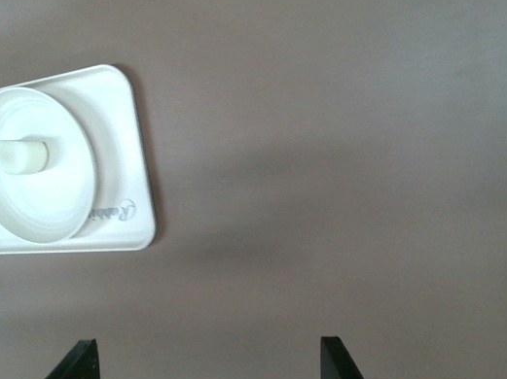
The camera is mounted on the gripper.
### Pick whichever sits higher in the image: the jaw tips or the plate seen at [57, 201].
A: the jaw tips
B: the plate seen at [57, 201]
B

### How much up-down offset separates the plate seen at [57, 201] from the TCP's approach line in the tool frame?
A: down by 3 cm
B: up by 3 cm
B

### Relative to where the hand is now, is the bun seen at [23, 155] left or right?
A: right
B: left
B

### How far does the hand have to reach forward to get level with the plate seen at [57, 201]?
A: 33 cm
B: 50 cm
A

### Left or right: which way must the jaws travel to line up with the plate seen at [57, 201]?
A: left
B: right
A

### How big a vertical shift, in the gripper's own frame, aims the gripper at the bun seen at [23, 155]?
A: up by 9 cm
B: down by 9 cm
A

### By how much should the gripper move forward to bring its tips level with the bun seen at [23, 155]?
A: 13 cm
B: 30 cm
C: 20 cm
B

